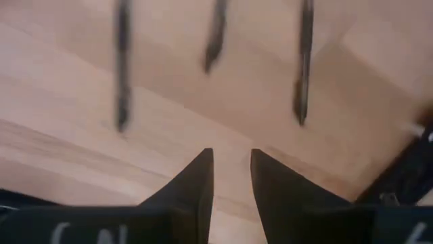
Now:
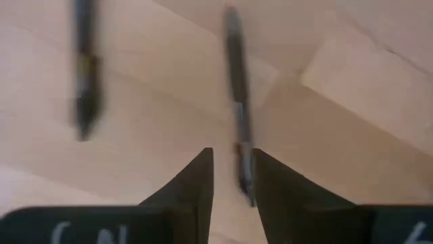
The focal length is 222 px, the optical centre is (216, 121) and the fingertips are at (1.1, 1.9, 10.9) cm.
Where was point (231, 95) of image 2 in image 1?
[299, 49]
